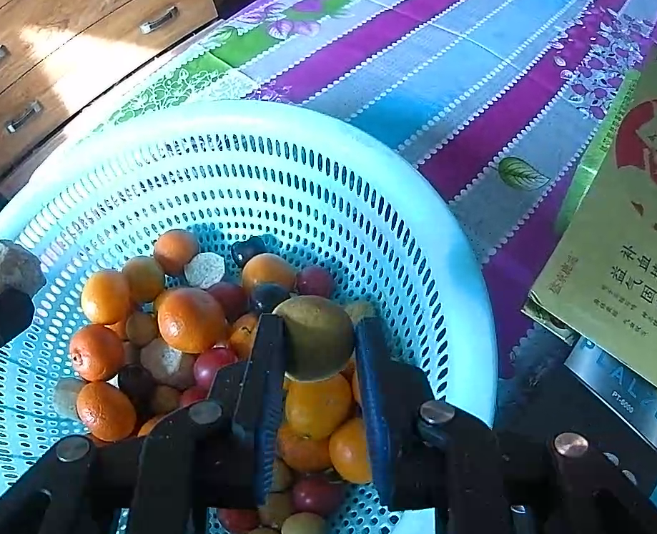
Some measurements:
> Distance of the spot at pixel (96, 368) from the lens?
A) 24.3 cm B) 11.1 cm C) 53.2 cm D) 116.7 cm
A
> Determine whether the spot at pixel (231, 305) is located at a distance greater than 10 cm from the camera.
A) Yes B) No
A
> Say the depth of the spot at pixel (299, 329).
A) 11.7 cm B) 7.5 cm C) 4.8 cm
A
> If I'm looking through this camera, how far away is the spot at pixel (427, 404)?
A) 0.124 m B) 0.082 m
B
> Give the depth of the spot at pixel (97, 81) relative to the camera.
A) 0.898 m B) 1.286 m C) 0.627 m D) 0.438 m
A
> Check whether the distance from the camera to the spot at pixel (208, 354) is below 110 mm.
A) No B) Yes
A
